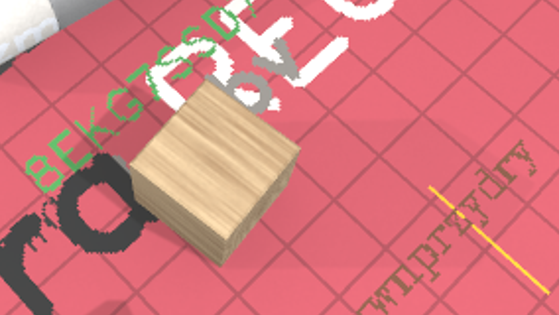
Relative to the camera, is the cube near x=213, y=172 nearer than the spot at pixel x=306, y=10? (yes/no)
Yes.

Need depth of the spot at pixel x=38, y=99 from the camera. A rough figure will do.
16 cm.

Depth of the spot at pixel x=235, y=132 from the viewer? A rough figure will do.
14 cm.

